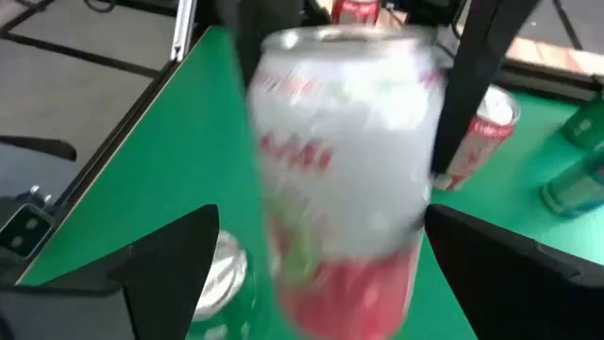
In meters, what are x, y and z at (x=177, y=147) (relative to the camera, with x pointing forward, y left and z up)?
(0.389, 0.155, 0.025)

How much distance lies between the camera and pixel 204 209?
99mm

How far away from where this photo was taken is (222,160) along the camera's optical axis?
38.4 cm

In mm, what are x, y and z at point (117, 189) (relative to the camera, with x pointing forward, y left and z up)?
(349, 208, -25)

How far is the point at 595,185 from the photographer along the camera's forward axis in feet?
1.098

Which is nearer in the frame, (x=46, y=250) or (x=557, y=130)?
(x=46, y=250)

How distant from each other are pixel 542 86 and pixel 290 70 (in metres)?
0.609

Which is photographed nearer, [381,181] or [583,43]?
[381,181]

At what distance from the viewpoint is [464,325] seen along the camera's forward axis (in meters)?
0.300

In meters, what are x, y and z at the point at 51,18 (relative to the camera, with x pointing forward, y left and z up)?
(1.894, 1.547, 0.928)

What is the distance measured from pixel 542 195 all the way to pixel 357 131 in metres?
0.439

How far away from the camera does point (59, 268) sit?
0.294 m

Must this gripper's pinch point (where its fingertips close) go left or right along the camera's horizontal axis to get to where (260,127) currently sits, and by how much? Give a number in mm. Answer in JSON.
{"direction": "left", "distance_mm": 22}

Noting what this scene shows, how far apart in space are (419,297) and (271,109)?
30.0 centimetres

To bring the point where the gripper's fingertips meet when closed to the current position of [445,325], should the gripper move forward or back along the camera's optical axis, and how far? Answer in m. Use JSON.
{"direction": "forward", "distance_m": 0.189}

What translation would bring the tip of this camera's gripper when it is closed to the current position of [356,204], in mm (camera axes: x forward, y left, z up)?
(-21, -6, 8)

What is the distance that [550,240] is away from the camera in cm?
36.1

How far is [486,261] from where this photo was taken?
7.9 cm

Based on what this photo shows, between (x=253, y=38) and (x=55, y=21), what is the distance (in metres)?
2.478

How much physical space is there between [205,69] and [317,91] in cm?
45.1

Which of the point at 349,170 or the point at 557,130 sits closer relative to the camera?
the point at 349,170

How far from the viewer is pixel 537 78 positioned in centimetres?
52.7

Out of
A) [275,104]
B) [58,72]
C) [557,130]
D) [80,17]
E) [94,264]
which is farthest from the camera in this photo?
[80,17]

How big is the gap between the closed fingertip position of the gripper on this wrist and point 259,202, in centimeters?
25.4

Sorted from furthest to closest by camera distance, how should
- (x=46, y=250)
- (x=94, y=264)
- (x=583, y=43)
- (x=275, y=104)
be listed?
(x=583, y=43), (x=46, y=250), (x=275, y=104), (x=94, y=264)

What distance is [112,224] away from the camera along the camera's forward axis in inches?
12.77

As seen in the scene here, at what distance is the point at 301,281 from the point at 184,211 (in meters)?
0.264
